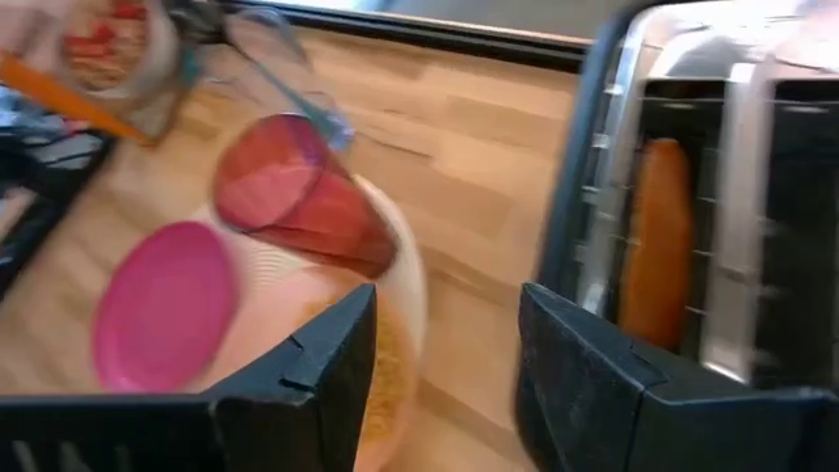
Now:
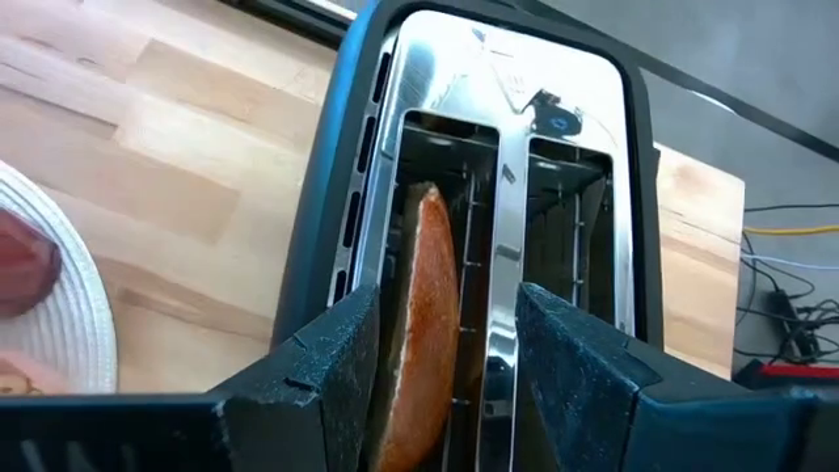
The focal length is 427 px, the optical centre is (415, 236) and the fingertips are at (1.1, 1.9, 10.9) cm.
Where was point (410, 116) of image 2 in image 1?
[648, 88]
